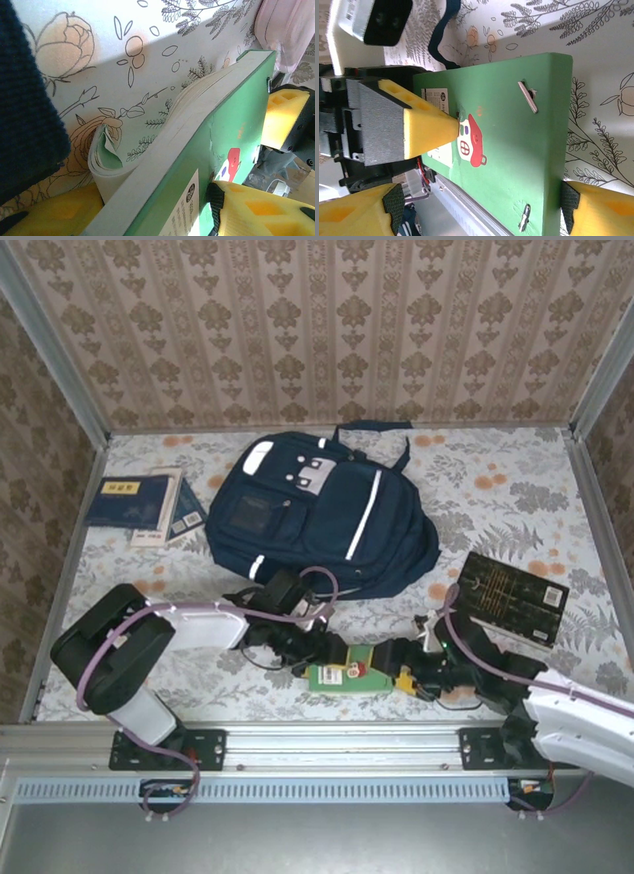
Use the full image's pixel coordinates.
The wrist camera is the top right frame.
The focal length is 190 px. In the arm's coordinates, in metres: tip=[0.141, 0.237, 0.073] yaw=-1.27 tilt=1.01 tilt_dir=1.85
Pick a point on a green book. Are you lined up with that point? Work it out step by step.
Green book: pixel (516, 128)
Going straight down, the gripper lands at: (506, 178)
Gap right in the image ≈ 0.000 m
Gap up in the image ≈ 0.028 m
Image right, in the arm's axes = (cos(yaw), sin(yaw)) = (cos(-1.27), sin(-1.27)) = (0.296, -0.955)
Image up, in the arm's axes = (-sin(yaw), cos(yaw)) = (0.955, 0.296)
Move = gap right × image right + gap up × image up = 0.000 × (0.296, -0.955) + 0.028 × (0.955, 0.296) = (0.027, 0.008) m
Goal = tip + move = (0.141, 0.237) + (0.027, 0.008) = (0.168, 0.245) m
Distance to move = √(0.027² + 0.008²) = 0.028 m
Lined up (within 0.02 m)? 0.028 ≥ 0.02, so no
